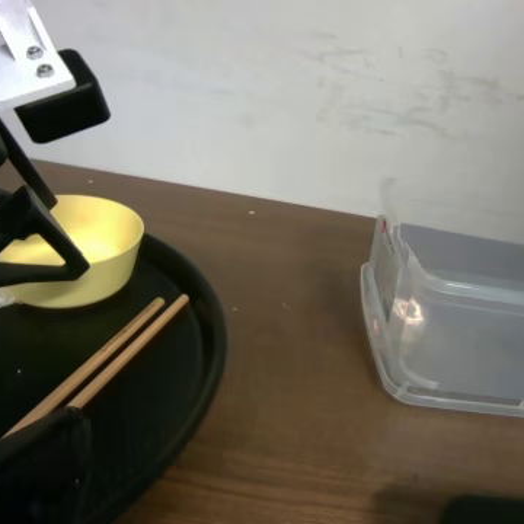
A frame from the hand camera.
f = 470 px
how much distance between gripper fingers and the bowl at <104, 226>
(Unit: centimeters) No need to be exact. 38 cm
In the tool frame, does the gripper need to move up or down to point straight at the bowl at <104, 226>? down
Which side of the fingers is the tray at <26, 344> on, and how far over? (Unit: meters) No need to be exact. 0.20 m to the left
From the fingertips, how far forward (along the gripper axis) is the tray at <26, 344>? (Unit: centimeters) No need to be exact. 20 cm
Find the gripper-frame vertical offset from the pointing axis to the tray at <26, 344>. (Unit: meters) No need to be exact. 0.12 m down
